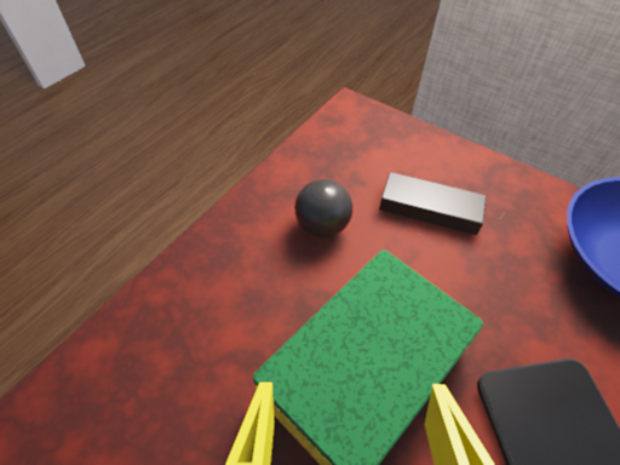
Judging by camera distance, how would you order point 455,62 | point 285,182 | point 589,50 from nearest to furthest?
1. point 285,182
2. point 589,50
3. point 455,62

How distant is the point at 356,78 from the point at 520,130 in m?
1.198

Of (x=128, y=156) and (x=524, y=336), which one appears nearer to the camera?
(x=524, y=336)

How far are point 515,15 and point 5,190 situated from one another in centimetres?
148.1

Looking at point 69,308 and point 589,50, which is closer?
point 589,50

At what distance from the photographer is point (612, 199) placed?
1.062ft

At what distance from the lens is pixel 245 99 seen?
1639 millimetres

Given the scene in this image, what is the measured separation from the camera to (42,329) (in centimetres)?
107.4

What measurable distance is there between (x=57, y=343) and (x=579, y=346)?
1.140 m

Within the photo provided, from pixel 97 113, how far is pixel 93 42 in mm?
505

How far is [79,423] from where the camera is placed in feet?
0.790

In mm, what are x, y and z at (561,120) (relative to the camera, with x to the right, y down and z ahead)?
(356, -159, 598)

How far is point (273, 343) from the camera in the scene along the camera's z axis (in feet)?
0.887

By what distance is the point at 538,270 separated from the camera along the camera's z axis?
306 mm

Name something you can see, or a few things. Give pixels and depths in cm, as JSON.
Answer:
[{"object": "ball", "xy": [323, 208], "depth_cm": 28.8}, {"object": "sponge", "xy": [367, 362], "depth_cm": 22.5}, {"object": "block", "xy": [434, 204], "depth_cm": 32.1}]

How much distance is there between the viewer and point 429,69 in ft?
2.180

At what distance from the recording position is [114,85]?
1.681m

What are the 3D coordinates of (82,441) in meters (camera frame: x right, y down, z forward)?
(-0.126, 0.116, 0.235)
